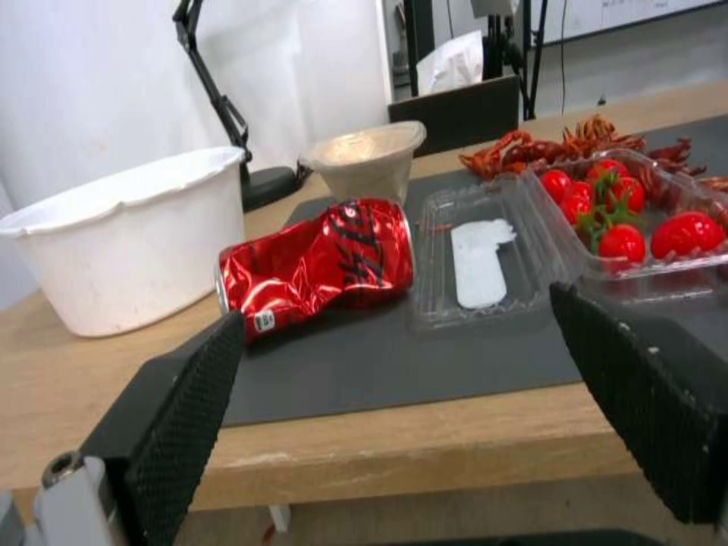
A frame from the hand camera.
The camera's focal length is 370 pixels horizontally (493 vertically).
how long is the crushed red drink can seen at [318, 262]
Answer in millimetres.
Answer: 133 millimetres
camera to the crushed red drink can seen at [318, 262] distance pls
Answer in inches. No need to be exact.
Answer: 10 inches
